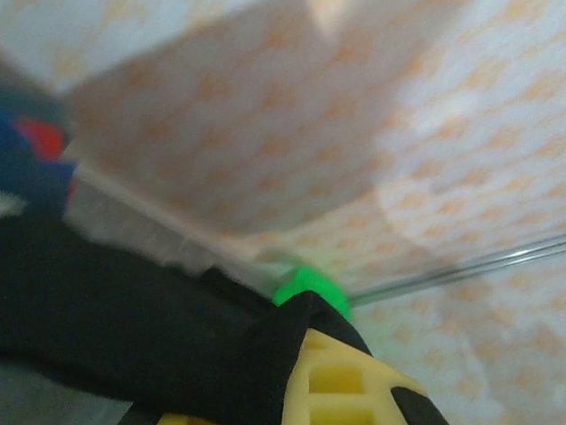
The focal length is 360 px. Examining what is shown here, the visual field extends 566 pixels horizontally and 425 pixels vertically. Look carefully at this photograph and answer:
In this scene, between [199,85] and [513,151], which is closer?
[199,85]

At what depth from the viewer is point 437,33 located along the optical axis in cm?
44.2

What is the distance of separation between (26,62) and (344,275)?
2.677 ft

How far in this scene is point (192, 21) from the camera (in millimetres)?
422

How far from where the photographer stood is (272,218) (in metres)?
0.755

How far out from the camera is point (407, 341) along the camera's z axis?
0.943 meters

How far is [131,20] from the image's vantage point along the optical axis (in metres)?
0.419

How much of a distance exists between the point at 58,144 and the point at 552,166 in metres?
0.809

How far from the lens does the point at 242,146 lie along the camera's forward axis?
589mm

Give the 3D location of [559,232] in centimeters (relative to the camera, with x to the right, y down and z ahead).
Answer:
(62.8, 4.6, 81.2)

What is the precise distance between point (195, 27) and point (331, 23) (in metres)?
0.164

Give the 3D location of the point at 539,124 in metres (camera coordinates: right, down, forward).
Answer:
(0.402, -0.138, 0.560)

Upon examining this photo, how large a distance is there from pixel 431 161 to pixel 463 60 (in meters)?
0.190

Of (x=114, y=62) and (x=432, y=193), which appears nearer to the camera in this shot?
(x=114, y=62)

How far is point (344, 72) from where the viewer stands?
0.482 meters

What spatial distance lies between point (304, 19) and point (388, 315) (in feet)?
2.729

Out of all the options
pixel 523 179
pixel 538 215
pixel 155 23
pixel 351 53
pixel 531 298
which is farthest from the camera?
pixel 531 298

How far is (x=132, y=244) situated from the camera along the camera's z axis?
0.629 m

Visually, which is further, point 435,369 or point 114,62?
point 435,369

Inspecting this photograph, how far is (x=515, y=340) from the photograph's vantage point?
0.800 meters

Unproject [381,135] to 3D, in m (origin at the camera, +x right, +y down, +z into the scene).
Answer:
(0.158, -0.124, 0.574)

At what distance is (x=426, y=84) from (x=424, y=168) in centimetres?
17.9

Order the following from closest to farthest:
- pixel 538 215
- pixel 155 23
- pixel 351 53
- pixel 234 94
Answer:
pixel 155 23, pixel 351 53, pixel 234 94, pixel 538 215
